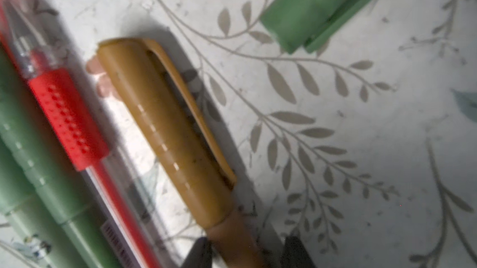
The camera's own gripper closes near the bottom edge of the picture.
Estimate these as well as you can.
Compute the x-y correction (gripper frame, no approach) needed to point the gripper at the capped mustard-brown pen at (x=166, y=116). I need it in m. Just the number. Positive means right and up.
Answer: (-0.025, 0.046)
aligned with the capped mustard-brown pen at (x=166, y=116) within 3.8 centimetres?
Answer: No
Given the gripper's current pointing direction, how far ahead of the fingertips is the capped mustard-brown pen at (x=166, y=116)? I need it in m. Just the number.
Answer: 0.008
